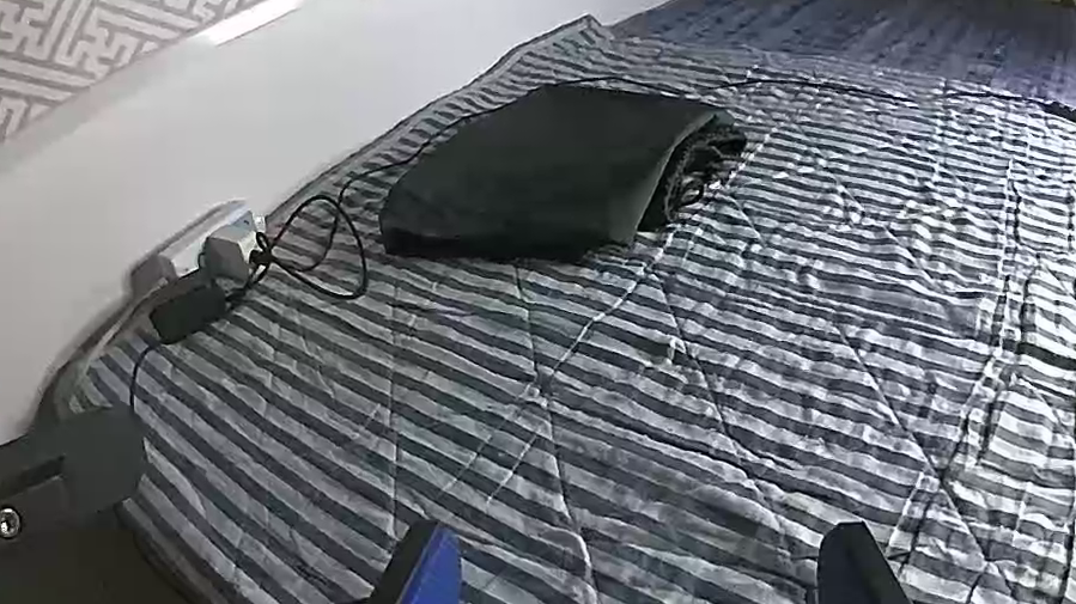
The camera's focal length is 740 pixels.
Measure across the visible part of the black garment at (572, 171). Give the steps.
Real size ≈ 29.9 cm
Endpoints: (406, 171), (722, 171)
Apparent size = 722 - 406 = 316 px
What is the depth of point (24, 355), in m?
0.511
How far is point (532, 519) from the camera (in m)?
0.393
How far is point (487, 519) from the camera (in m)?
0.396
